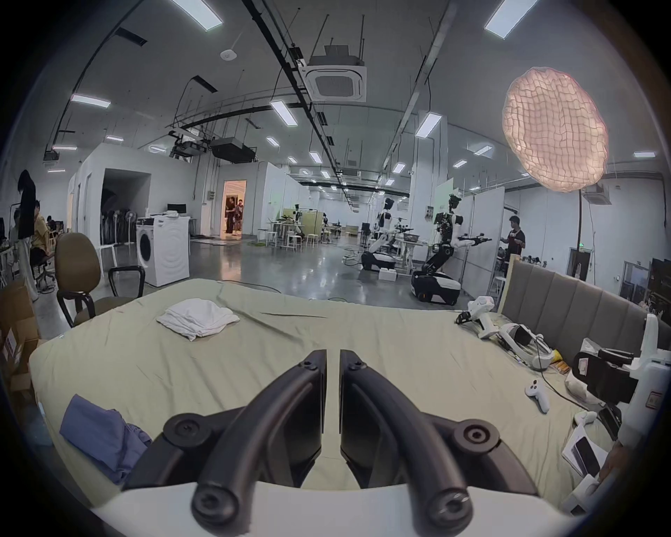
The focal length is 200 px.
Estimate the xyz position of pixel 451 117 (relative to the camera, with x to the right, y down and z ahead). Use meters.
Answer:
(3.558, -4.678, 4.214)

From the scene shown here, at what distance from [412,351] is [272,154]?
8.076 meters

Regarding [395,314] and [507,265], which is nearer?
[395,314]

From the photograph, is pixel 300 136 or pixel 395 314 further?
pixel 300 136

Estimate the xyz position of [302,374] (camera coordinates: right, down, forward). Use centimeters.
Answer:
(-1.5, 4.8, 8.1)

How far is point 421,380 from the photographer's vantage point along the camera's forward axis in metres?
0.463

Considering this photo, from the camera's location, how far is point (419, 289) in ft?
8.376

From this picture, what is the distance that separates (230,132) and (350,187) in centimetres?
482.3

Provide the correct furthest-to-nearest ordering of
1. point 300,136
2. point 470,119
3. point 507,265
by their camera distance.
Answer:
point 300,136
point 470,119
point 507,265

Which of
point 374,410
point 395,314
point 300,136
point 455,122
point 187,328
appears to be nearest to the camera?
point 374,410

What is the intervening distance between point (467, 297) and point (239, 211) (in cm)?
724.7

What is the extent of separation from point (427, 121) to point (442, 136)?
2368mm

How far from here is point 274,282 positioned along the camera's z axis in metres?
2.721

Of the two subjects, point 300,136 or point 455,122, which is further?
point 300,136

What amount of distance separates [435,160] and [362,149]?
284.4cm

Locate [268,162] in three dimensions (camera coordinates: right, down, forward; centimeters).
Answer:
(-240.3, -378.5, 610.9)

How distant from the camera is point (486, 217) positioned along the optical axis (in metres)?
2.418

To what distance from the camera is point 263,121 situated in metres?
5.181

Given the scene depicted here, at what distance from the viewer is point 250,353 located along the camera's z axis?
50.5 centimetres

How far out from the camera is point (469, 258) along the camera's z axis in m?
2.945

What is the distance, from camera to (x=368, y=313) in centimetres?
89.4

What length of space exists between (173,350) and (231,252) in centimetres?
447.4

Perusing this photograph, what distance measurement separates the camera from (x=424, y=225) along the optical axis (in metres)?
5.372
